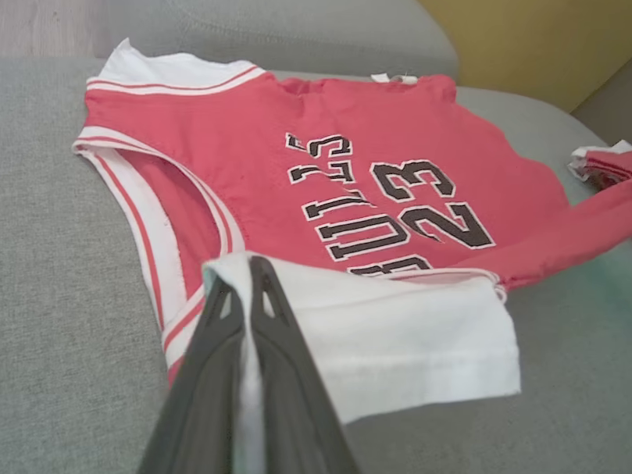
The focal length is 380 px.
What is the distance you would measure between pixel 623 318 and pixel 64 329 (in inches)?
16.73

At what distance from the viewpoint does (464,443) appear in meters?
0.23

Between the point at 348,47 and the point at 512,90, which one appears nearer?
the point at 348,47

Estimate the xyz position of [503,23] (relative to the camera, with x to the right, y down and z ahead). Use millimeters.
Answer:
(325, -375, 725)

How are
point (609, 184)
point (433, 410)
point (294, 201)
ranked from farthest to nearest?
point (609, 184) > point (294, 201) > point (433, 410)

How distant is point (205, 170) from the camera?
0.25m

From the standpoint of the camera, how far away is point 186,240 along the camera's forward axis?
21.2cm

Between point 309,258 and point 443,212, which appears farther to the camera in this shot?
point 443,212

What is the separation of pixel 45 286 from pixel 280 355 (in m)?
0.16

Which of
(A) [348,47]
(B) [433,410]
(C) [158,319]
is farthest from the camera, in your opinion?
(A) [348,47]

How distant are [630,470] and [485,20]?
0.73 metres

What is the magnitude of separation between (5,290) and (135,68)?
229 millimetres

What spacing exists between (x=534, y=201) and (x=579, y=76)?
58.0 cm

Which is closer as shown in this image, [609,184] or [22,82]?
[22,82]

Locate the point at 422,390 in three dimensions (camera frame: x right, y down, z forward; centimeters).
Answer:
(3.4, 5.0, 13.1)

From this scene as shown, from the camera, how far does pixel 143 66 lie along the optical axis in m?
0.31

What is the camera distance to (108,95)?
254mm

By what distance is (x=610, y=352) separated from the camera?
328 millimetres

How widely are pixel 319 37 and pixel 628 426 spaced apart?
1.774 ft

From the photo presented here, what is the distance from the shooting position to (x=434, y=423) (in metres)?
0.22

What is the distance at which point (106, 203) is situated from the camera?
209mm

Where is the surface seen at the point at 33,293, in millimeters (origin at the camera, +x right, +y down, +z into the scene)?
(-138, 28, 164)

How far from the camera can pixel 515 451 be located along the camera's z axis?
0.24 m
